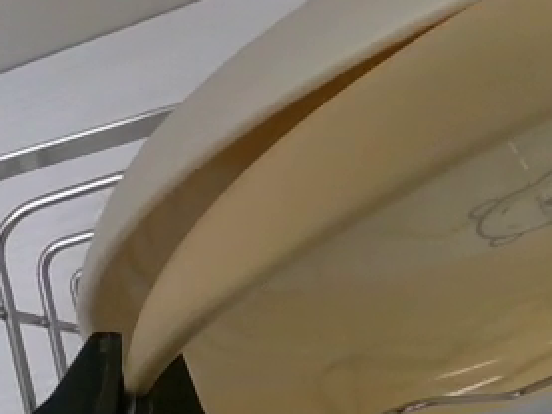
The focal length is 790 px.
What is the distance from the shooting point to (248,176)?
100 mm

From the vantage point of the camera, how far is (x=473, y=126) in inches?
3.22

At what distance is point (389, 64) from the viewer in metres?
0.088

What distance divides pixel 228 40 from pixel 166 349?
22.9cm

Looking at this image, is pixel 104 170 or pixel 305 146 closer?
pixel 305 146

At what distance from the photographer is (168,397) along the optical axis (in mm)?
109

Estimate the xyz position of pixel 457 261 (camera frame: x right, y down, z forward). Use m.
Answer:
(0.044, 0.014, 0.199)

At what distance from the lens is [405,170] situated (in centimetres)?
8.4

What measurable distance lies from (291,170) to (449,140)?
0.063 ft

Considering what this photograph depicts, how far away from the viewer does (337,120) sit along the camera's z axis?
9.1 centimetres

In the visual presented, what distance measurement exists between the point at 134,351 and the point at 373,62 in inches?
2.12

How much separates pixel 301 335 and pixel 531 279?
6.5cm

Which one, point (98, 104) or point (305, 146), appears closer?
point (305, 146)

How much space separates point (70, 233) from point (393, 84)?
0.745 ft

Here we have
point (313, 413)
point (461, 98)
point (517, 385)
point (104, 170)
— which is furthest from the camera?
point (104, 170)

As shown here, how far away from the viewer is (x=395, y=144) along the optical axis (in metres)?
0.085

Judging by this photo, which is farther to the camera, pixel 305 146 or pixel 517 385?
pixel 517 385

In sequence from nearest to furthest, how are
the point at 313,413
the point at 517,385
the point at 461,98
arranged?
the point at 461,98
the point at 313,413
the point at 517,385

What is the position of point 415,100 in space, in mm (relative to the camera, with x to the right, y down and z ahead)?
(14, -11, 86)

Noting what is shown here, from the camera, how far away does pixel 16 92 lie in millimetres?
311

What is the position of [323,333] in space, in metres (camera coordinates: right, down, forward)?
(0.012, 0.032, 0.197)

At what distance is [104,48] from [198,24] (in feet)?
0.128

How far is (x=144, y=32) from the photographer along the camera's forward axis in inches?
12.62
